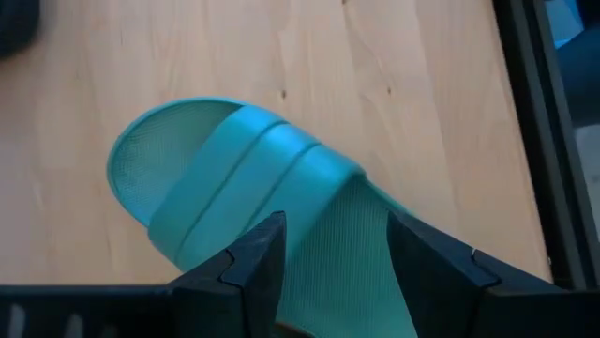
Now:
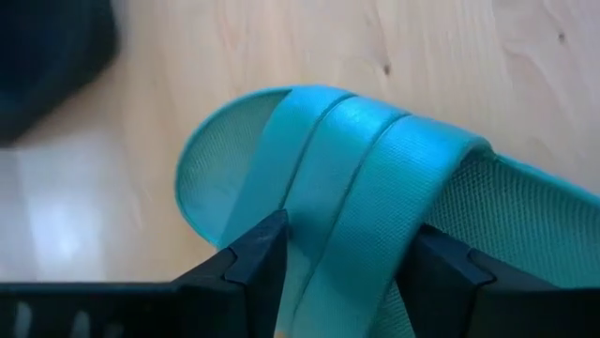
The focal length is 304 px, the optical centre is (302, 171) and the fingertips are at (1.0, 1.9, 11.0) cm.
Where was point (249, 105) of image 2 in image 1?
[185, 108]
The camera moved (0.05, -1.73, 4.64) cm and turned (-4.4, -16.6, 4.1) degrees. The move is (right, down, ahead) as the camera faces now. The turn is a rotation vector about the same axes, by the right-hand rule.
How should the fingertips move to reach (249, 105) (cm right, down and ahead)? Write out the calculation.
Match in image 1: (185, 108)
Lens distortion: small, but the shift is too small to rely on once the turn is undone
Depth by eye ≈ 13.9 cm
Right of the camera = (x − centre x) × depth ÷ focal length = (249 − 302) × 13.9 ÷ 304 = -2.4 cm
Down from the camera = (y − centre y) × depth ÷ focal length = (105 − 171) × 13.9 ÷ 304 = -3.0 cm
From the fingertips = (right, down, depth) − fingertips = (-2.4, -3.0, 13.9) − (1.0, 1.9, 11.0) = (-3.4, -4.9, 2.9) cm
If I closed now, would that point be between the fingertips? no
